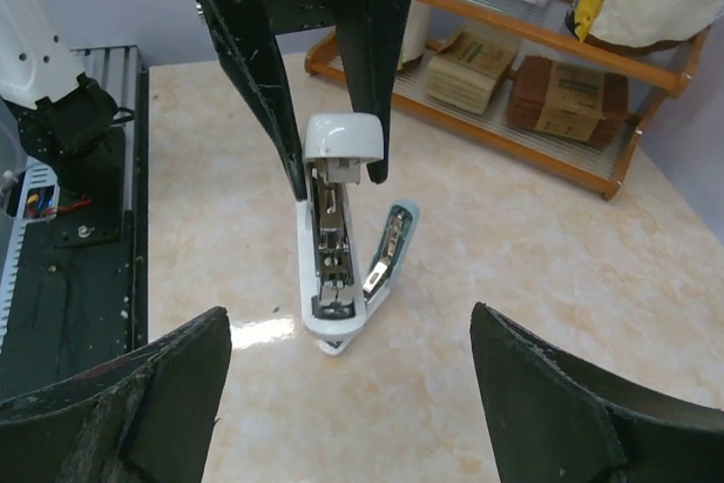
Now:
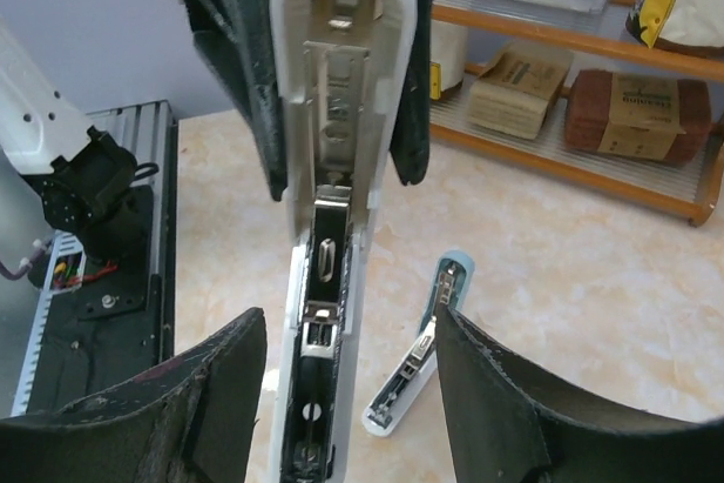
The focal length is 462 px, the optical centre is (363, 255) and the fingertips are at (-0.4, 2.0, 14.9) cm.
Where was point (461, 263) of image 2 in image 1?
[409, 210]
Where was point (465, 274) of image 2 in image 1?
[411, 219]
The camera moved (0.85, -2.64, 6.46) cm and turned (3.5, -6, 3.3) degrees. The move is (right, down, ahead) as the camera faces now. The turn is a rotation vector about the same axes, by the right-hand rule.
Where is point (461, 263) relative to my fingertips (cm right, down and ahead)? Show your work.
In image 1: (409, 210)
Lens distortion: small
With the camera's turn undone = (409, 210) rotated by (-3.5, 6, -3.3) degrees = (456, 234)
Shift in y = 234 - 263 = -29 px
Pixels from centre = 234 - 255 = -21 px
Depth = (focal length * move down - pixels from centre * move ahead) / shift = (462 * (-2.64) - (-21) * 6.46) / (-29) = (-1219.68 - (-135.66)) / (-29) = -1084.02 / (-29) = 37.4 cm
Right of the camera = (x - centre x) * depth / focal length = (461 - 363) * 37.4 / 462 = 7.9 cm
Down from the camera = (y - centre y) * depth / focal length = (263 - 255) * 37.4 / 462 = 0.6 cm
From the fingertips = (right, down, depth) - fingertips = (7.9, 0.6, 37.4) - (-0.4, 2.0, 14.9) = (8.3, -1.4, 22.5) cm
Would closing now pinch that exact spot? no
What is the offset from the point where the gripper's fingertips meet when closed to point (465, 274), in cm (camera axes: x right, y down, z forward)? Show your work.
In image 1: (411, 219)
Lens distortion: small
With the camera's turn undone = (411, 219) rotated by (-3.5, 6, -3.3) degrees = (459, 243)
Shift in y = 243 - 274 = -31 px
Pixels from centre = 243 - 255 = -12 px
Depth = (focal length * move down - pixels from centre * move ahead) / shift = (462 * (-2.64) - (-12) * 6.46) / (-31) = (-1219.68 - (-77.52)) / (-31) = -1142.16 / (-31) = 36.8 cm
Right of the camera = (x - centre x) * depth / focal length = (465 - 363) * 36.8 / 462 = 8.1 cm
Down from the camera = (y - centre y) * depth / focal length = (274 - 255) * 36.8 / 462 = 1.5 cm
From the fingertips = (right, down, depth) - fingertips = (8.1, 1.5, 36.8) - (-0.4, 2.0, 14.9) = (8.5, -0.5, 21.9) cm
Would closing now pinch that exact spot? no
